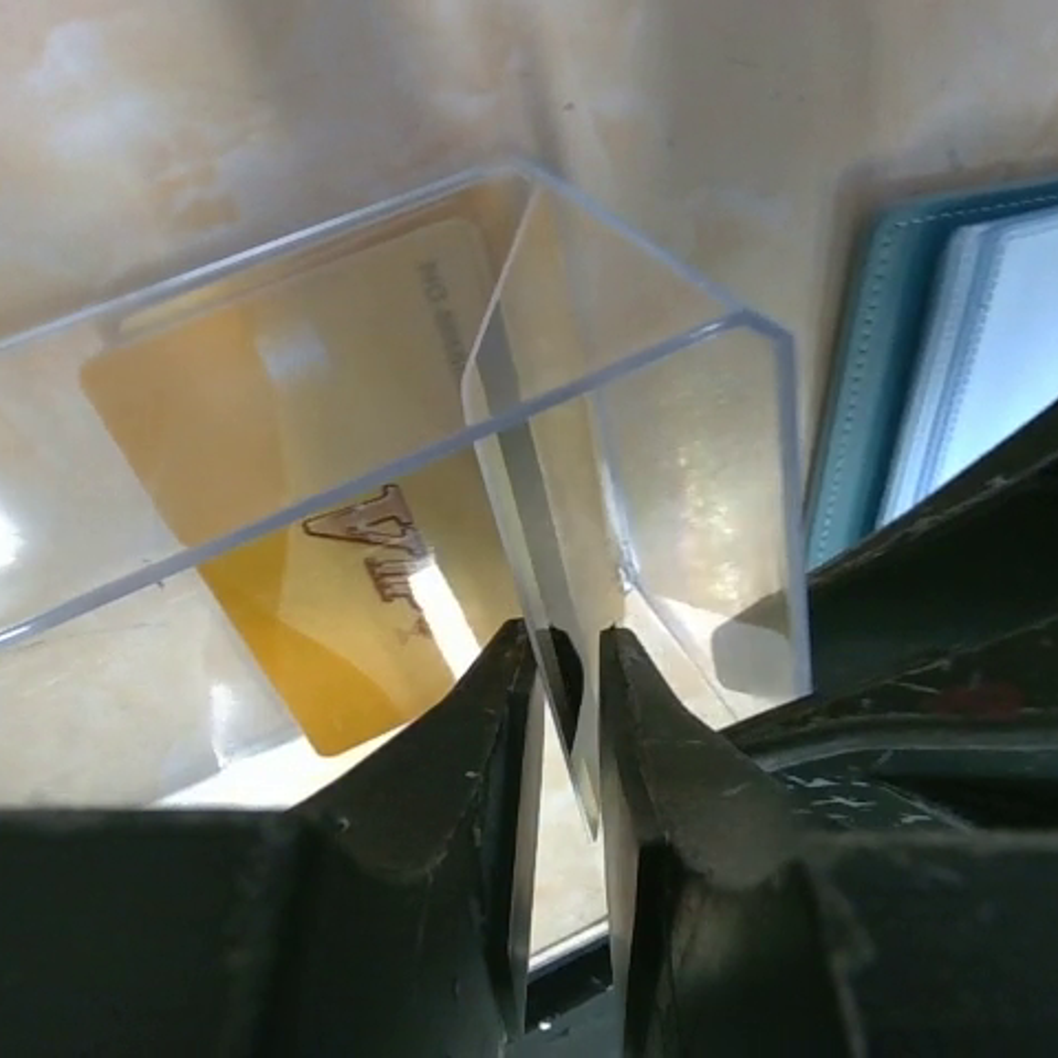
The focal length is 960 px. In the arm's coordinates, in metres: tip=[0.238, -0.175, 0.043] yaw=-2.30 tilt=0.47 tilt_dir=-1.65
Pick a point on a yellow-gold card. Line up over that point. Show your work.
Yellow-gold card: pixel (272, 395)
Where the gripper would land: (547, 624)
Gap right in the picture ≈ -0.034 m
Gap up in the picture ≈ 0.037 m
Picture right, in the arm's axes = (cos(yaw), sin(yaw)) = (cos(-2.30), sin(-2.30)) = (-0.666, -0.746)
Picture up, in the arm's axes = (-sin(yaw), cos(yaw)) = (0.746, -0.666)
Move = gap right · picture right + gap up · picture up = -0.034 · (-0.666, -0.746) + 0.037 · (0.746, -0.666) = (0.050, 0.001) m
Target = tip + move = (0.238, -0.175) + (0.050, 0.001) = (0.288, -0.174) m
Distance to move = √(0.050² + 0.001²) = 0.050 m
Lined up already (within 0.02 m)? 0.050 ≥ 0.02, so no
